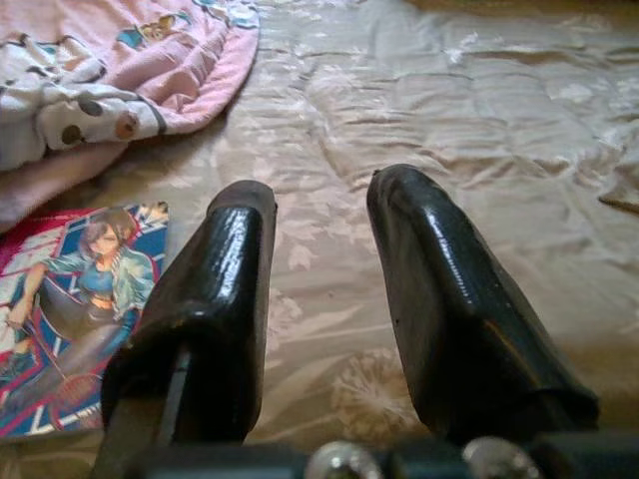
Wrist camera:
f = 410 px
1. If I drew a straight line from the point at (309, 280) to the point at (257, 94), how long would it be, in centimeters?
32.8 centimeters
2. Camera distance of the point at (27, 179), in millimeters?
376 millimeters
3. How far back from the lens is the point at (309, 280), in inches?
14.9 inches
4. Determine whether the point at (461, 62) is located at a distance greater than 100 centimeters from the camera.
no
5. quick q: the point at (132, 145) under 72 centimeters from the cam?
yes
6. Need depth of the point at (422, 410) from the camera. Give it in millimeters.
82 millimeters
